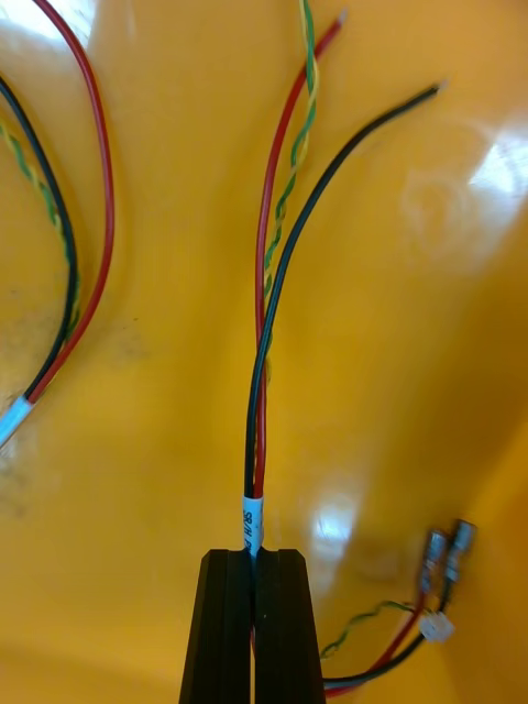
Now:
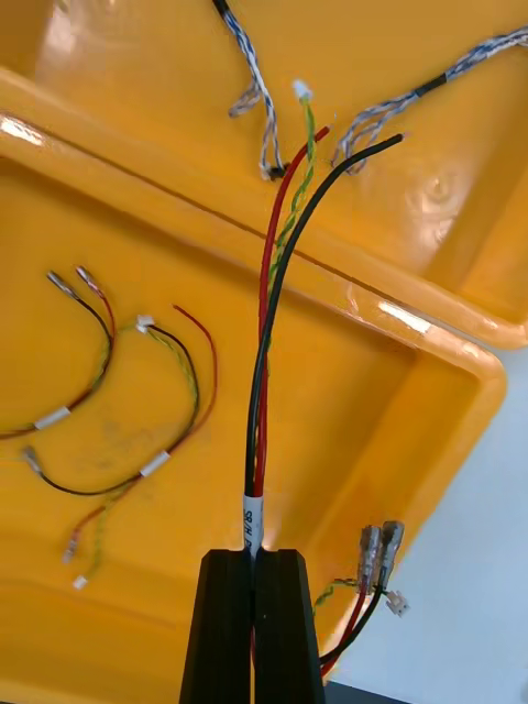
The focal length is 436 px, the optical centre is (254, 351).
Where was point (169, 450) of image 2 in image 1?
[30, 394]
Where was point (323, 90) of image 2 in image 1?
out of view
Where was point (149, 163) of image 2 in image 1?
out of view
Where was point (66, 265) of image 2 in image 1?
out of view
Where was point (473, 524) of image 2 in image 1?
out of view
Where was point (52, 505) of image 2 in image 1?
out of view
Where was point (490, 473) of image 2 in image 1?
out of view
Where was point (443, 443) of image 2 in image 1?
out of view
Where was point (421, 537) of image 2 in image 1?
out of view
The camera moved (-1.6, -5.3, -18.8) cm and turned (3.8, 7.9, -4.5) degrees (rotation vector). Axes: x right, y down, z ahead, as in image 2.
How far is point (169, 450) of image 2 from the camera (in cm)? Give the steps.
Same point in image 1: (30, 394)
Lens distortion: small
With the camera's turn undone = (30, 394) rotated by (-3.8, -7.9, 4.5) degrees = (-59, 407)
Shift in x = -59 − 169 = -228 px
Pixels from centre = -59 − 254 = -313 px
Depth = (focal length × move right − pixels from centre × move ahead) / shift = (436 × (-1.6) − (-313) × (-18.8)) / (-228) = (-697.6 − 5884.4) / (-228) = -6582 / (-228) = 28.9 cm
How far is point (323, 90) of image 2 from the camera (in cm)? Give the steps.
Same point in image 1: out of view, so can't triangulate
Estimated depth ≈ 24.1 cm
